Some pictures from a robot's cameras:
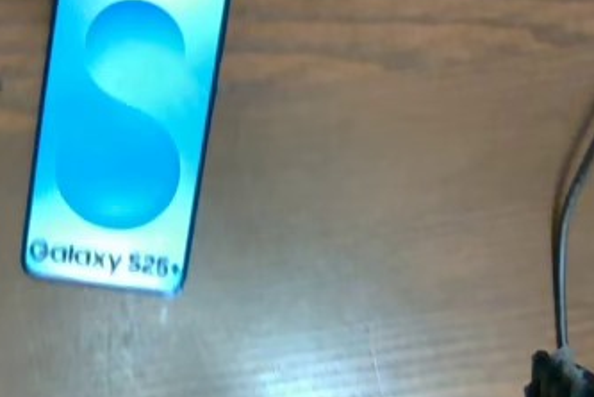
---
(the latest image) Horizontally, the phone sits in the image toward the left.
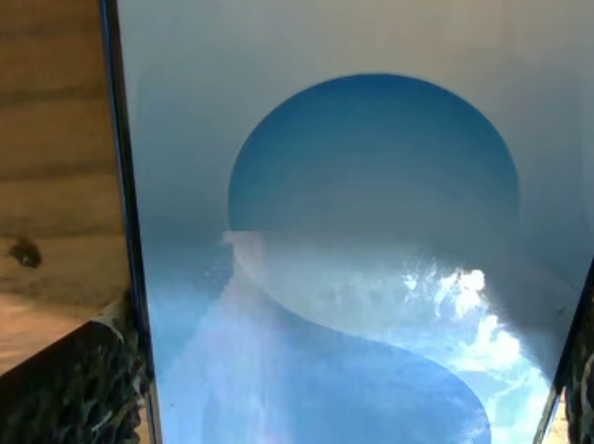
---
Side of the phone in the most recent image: right.
